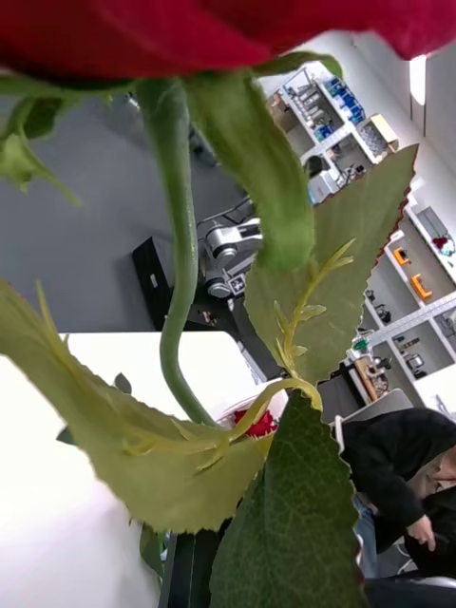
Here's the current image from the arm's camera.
| the spot at x=108, y=321 depth (from camera) | 1.84 m |
| nearest pick (the spot at x=73, y=282, the spot at x=117, y=141) | the spot at x=73, y=282 |
| estimated depth of the spot at x=165, y=233 | 2.91 m |
| the spot at x=148, y=327 depth value | 2.08 m |
| dist the spot at x=73, y=282 to the spot at x=104, y=590 | 1.55 m |
| estimated depth of the spot at x=104, y=590 | 0.40 m |
